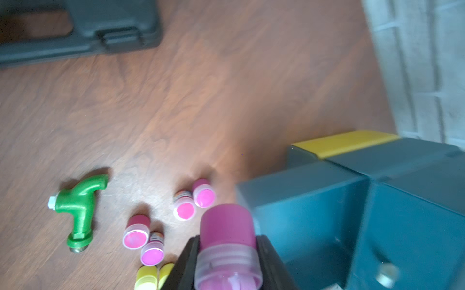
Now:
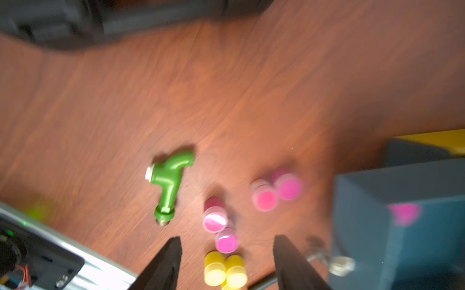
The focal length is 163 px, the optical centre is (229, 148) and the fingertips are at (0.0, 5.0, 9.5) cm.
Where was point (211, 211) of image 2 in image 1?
[131, 229]
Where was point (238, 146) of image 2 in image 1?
[155, 164]
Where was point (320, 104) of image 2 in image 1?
[227, 121]
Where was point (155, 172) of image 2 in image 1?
[60, 200]
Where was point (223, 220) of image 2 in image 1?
[144, 235]
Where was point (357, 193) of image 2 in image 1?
[242, 198]
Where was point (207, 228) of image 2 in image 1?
[127, 246]
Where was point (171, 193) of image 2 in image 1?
[84, 218]
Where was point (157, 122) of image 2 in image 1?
[59, 149]
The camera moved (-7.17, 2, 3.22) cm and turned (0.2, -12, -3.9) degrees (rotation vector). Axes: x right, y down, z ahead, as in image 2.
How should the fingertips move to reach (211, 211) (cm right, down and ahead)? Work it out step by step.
Same point in image 1: (131, 229)
Lens distortion: small
Corrected for the turn = (131, 229) rotated by (-0.2, 12, 3.9) degrees = (168, 217)
Shift in x = 168 − 211 = -43 px
Pixels from centre = 168 − 229 = -61 px
Depth = (focal length × move right − pixels from centre × move ahead) / shift = (163 × (-7.17) − (-61) × 3.22) / (-43) = (-1168.71 − (-196.42)) / (-43) = -972.29 / (-43) = 22.6 cm
Right of the camera ≈ -2.4 cm
Down from the camera ≈ 8.1 cm
Offset = (right, down, depth) − fingertips = (-2.4, 8.1, 22.6) − (0.0, 5.0, 9.5) = (-2.4, 3.1, 13.1) cm
Between the fingers? no
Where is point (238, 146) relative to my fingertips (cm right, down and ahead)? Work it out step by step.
Same point in image 1: (155, 164)
Lens distortion: small
Corrected for the turn = (155, 164) rotated by (-0.2, 12, 3.9) degrees = (192, 160)
Shift in x = 192 − 238 = -46 px
Pixels from centre = 192 − 229 = -37 px
Depth = (focal length × move right − pixels from centre × move ahead) / shift = (163 × (-7.17) − (-37) × 3.22) / (-46) = (-1168.71 − (-119.14)) / (-46) = -1049.57 / (-46) = 22.8 cm
Right of the camera = (x − centre x) × depth / focal length = (238 − 229) × 22.8 / 163 = 1.3 cm
Down from the camera = (y − centre y) × depth / focal length = (146 − 148) × 22.8 / 163 = -0.3 cm
Offset = (right, down, depth) − fingertips = (1.3, -0.3, 22.8) − (0.0, 5.0, 9.5) = (1.3, -5.3, 13.3) cm
Between the fingers? no
